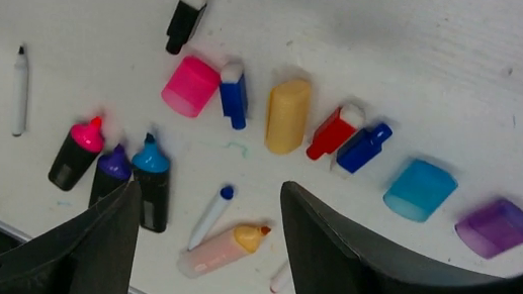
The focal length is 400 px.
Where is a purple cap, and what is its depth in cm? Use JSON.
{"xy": [493, 226], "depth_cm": 21.1}
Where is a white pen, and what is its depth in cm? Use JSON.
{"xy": [210, 216], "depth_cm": 29.3}
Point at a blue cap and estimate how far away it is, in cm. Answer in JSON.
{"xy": [233, 95], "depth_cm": 22.4}
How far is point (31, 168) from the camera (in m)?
0.351
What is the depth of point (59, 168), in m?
0.314
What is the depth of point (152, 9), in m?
0.227
